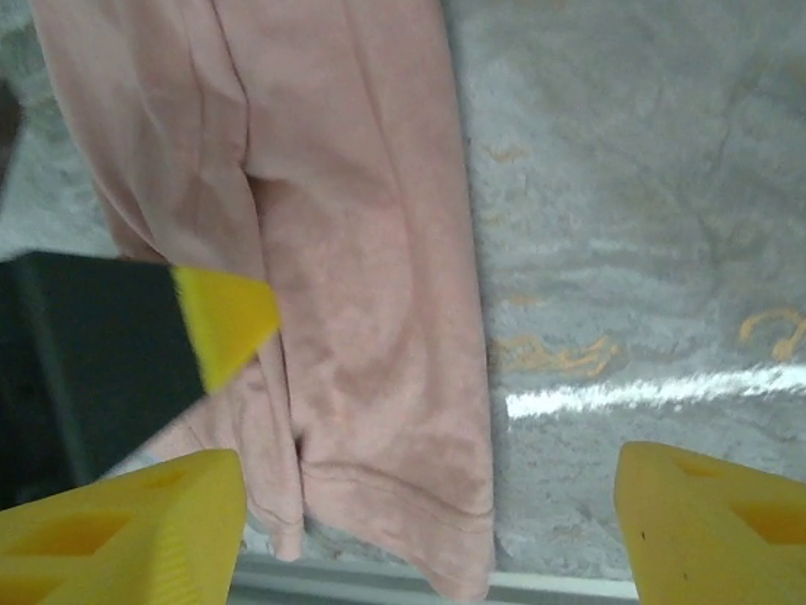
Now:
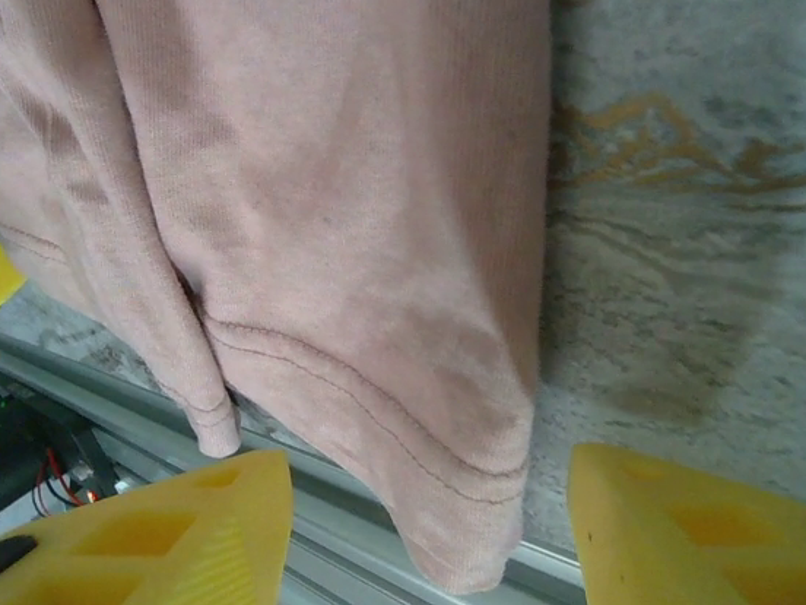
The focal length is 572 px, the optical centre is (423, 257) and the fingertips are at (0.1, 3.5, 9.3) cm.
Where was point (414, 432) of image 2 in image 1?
[434, 504]
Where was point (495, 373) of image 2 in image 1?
[475, 459]
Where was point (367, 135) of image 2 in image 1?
[409, 354]
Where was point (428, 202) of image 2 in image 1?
[439, 381]
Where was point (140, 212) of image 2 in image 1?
[284, 398]
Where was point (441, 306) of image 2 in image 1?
[446, 431]
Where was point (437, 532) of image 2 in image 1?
[450, 560]
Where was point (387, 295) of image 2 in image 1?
[417, 431]
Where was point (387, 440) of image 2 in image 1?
[418, 514]
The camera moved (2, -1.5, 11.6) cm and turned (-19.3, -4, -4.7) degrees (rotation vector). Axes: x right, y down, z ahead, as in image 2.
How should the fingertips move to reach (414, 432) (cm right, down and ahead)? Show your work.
In image 1: (434, 504)
Lens distortion: small
Without the rotation = (434, 504) rotated by (19.3, 4, 4.7) degrees = (461, 300)
Shift in y = 300 - 432 = -132 px
Pixels from centre = 300 - 257 = 43 px
Depth = (focal length · move down - pixels from centre · move ahead) / shift = (572 · (-1.5) - 43 · 11.6) / (-132) = (-858 - 498.8) / (-132) = -1356.8 / (-132) = 10.3 cm
Right of the camera = (x - centre x) · depth / focal length = (414 - 423) · 10.3 / 572 = -0.2 cm
Down from the camera = (y - centre y) · depth / focal length = (432 - 257) · 10.3 / 572 = 3.2 cm
Offset = (right, down, depth) - fingertips = (-0.2, 3.2, 10.3) - (0.1, 3.5, 9.3) = (-0.3, -0.3, 1.0) cm
Would the fingertips close on that exact spot? maybe
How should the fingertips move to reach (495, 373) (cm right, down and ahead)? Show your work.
In image 1: (475, 459)
Lens distortion: small
Without the rotation = (475, 459) rotated by (19.3, 4, 4.7) degrees = (503, 264)
Shift in y = 264 - 373 = -109 px
Pixels from centre = 264 - 257 = 7 px
Depth = (focal length · move down - pixels from centre · move ahead) / shift = (572 · (-1.5) - 7 · 11.6) / (-109) = (-858 - 81.2) / (-109) = -939.2 / (-109) = 8.6 cm
Right of the camera = (x - centre x) · depth / focal length = (495 - 423) · 8.6 / 572 = 1.1 cm
Down from the camera = (y - centre y) · depth / focal length = (373 - 257) · 8.6 / 572 = 1.7 cm
Offset = (right, down, depth) - fingertips = (1.1, 1.7, 8.6) - (0.1, 3.5, 9.3) = (1.0, -1.8, -0.7) cm
Would the fingertips close on that exact spot? no
